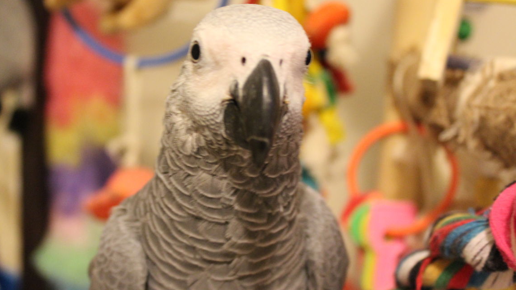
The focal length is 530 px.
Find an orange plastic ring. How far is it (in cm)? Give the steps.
Pixel: (381, 135)
Endpoints: (361, 139), (440, 213)
Size in the image = sqrt((440 - 361)^2 + (213 - 139)^2) = 108 px
Physical size ≈ 7.0 cm
Distance from the camera = focal length * physical size / size in the image = 530 * 7.0 / 108 = 34.4 cm
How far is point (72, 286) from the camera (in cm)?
46.5
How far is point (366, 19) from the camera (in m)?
0.47
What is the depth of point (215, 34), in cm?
21.3
